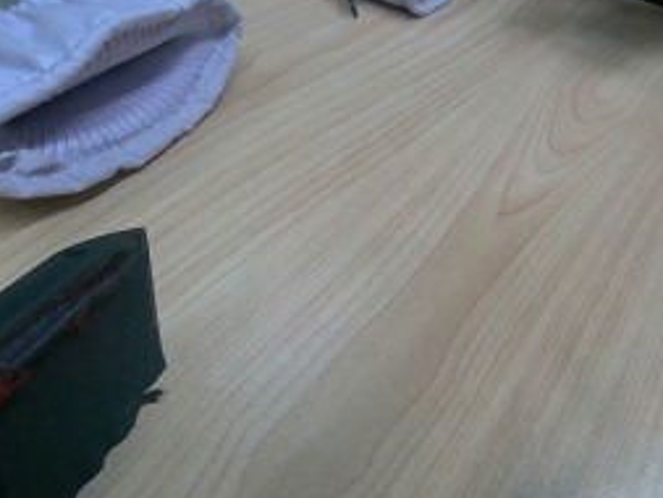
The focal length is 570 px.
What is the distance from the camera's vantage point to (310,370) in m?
0.142

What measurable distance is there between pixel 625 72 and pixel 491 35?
0.068 meters

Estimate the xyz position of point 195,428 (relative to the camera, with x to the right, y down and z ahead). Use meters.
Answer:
(-0.030, 0.040, 0.130)

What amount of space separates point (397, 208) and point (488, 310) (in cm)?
4.8

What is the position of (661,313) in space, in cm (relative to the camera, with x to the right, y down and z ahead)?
(9.7, 1.9, 15.9)

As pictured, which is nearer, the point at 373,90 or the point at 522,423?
the point at 522,423

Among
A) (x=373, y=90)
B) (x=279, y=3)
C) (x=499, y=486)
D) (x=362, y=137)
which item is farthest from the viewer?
(x=279, y=3)

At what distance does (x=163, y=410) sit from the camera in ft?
0.437

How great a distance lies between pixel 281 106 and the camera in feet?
0.739

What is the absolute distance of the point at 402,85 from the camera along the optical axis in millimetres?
241

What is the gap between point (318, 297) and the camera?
0.519ft

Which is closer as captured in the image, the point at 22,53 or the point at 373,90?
the point at 22,53

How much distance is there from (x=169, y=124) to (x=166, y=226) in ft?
0.150

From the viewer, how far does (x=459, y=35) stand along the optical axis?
27.9cm

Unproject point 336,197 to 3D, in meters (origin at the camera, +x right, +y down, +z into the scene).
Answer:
(0.002, -0.017, 0.188)

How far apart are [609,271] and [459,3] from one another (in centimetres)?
19.8

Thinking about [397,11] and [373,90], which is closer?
[373,90]

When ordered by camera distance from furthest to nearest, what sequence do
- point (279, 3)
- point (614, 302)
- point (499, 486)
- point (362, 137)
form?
point (279, 3)
point (362, 137)
point (614, 302)
point (499, 486)

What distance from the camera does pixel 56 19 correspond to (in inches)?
7.24

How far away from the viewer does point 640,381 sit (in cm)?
14.2

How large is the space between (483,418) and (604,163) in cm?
12.6

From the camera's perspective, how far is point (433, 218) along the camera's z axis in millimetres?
183

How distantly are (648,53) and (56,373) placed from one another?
0.308 meters
